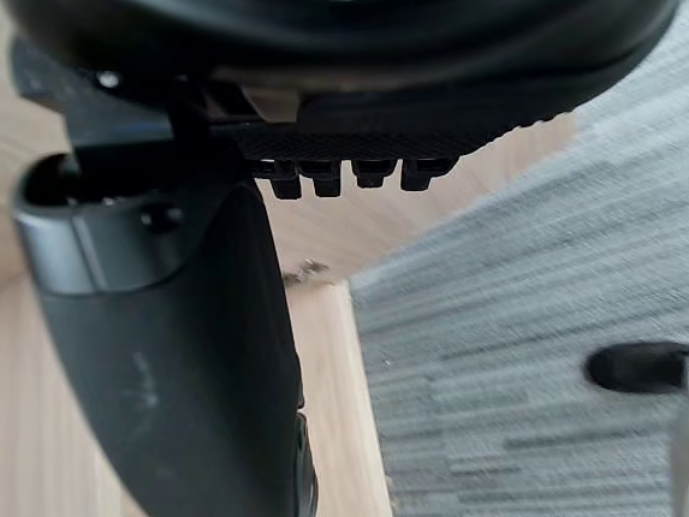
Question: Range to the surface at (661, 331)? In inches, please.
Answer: About 17.5 inches.

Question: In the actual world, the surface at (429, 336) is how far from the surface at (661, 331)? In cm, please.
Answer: About 30.9 centimetres.

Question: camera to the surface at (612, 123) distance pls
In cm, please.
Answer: About 51.0 centimetres.

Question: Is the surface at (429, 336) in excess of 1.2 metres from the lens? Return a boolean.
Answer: False

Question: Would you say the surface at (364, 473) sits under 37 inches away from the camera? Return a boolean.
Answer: True

